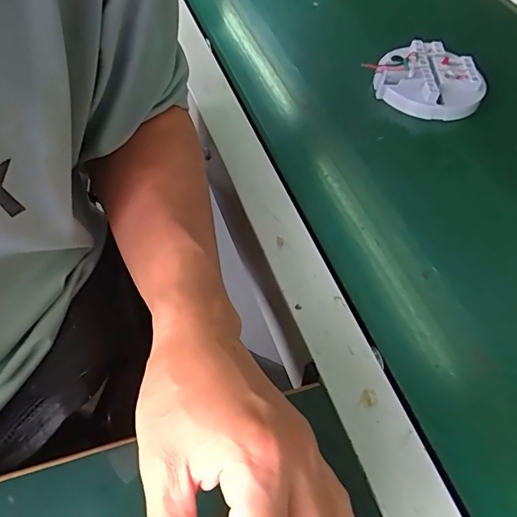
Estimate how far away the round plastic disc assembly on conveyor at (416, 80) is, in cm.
44.5
